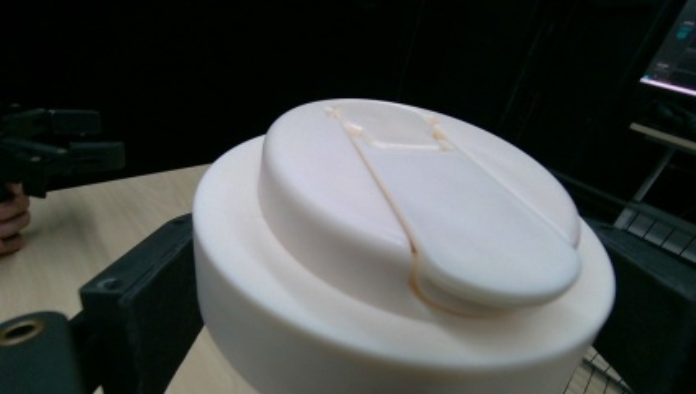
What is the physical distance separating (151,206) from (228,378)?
0.257m

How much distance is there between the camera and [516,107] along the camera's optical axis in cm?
159.6

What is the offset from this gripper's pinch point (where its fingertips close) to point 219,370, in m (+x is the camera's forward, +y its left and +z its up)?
(0.163, 0.108, -0.128)

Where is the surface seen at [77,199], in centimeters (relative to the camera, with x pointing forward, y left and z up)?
(41.8, 31.8, -0.3)

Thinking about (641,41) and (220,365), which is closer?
(220,365)

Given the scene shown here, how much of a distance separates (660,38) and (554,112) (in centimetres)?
41.3

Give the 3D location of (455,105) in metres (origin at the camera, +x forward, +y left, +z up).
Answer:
(1.593, -0.483, 0.407)

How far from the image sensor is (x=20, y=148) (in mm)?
271

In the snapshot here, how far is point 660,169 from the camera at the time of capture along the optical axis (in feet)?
4.937

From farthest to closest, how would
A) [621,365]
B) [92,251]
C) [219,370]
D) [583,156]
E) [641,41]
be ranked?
[583,156], [641,41], [92,251], [219,370], [621,365]

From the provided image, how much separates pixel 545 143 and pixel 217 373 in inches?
64.12

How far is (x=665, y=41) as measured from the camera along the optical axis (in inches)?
54.70

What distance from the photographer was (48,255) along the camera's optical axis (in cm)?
33.9

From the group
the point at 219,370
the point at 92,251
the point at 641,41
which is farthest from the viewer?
the point at 641,41

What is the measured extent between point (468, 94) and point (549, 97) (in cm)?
32.6

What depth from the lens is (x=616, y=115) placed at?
1.410 metres

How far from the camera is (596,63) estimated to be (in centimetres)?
133.2

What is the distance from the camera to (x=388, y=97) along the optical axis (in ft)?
5.420

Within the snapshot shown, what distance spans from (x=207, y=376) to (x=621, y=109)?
172.1 centimetres

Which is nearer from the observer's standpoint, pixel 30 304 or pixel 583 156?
pixel 30 304

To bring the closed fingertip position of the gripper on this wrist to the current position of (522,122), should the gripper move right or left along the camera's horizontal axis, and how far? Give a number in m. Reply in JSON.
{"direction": "right", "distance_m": 0.774}

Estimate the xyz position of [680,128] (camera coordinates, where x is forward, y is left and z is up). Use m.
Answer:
(1.137, -1.067, 0.218)

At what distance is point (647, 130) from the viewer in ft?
3.888

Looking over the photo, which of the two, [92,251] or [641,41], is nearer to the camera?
[92,251]

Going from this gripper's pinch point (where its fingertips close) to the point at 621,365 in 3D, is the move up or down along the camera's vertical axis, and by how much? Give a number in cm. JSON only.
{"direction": "down", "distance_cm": 2.8}

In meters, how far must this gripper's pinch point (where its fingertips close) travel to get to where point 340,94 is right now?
1.491

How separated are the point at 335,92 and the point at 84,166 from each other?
129.7cm
